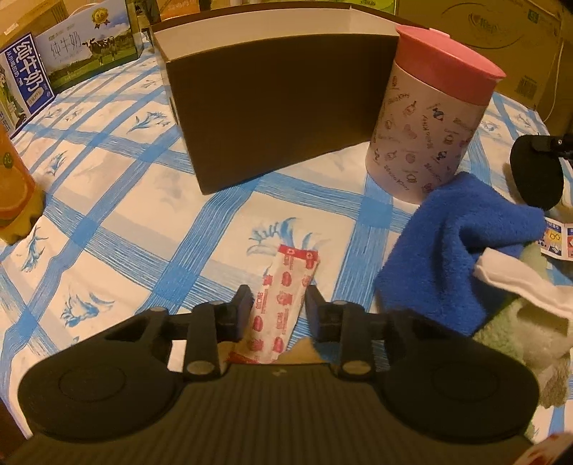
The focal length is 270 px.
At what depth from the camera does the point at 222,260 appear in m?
0.18

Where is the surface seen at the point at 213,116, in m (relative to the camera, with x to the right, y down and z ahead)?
(-0.044, -0.074, 0.166)

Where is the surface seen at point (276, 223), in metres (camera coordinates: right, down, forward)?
(-0.002, -0.002, 0.201)

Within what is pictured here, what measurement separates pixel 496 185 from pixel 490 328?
0.22m

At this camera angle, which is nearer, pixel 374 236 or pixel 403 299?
pixel 403 299

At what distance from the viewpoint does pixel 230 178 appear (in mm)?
217

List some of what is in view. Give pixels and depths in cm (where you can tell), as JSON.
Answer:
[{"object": "orange juice bottle", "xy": [11, 186]}, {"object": "white cloth", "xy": [509, 275]}, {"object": "open dark brown box", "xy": [272, 104], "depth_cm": 17.9}, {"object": "flat red-and-white printed packet", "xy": [283, 300], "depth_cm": 15.5}, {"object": "pale green plush", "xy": [516, 333]}, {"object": "blue towel", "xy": [451, 243], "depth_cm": 12.2}]

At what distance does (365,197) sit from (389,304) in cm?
10.3

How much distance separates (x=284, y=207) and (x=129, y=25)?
65.4 cm

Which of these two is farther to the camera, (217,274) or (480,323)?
(217,274)

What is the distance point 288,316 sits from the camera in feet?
0.49

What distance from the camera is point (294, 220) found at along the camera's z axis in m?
0.20

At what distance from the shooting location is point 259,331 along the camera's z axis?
5.70 inches

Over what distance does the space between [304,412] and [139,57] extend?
77.1 cm

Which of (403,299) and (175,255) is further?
(175,255)

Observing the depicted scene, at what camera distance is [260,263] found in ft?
0.60

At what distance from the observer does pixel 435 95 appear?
0.14m

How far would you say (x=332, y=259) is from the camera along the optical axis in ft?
0.60
